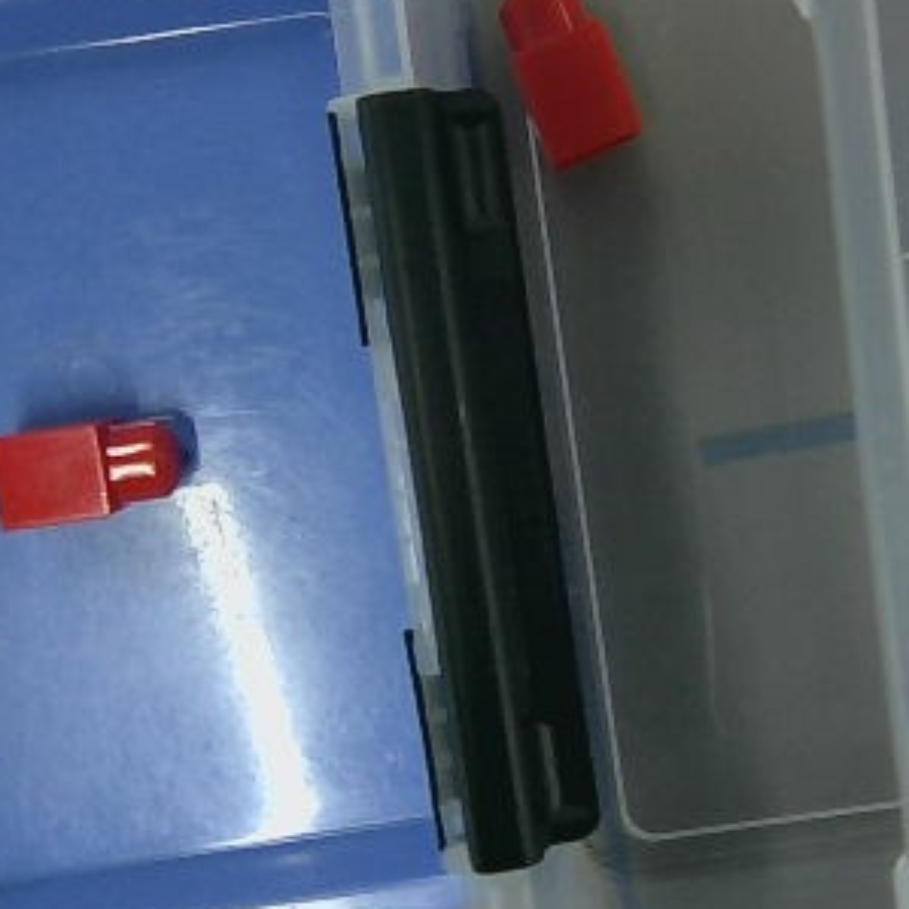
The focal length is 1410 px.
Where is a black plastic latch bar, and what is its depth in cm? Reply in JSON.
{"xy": [430, 144], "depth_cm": 30.9}
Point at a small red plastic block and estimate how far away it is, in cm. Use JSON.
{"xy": [573, 83], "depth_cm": 44.0}
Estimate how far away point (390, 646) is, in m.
0.495
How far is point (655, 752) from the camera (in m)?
0.496
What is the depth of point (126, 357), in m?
0.485
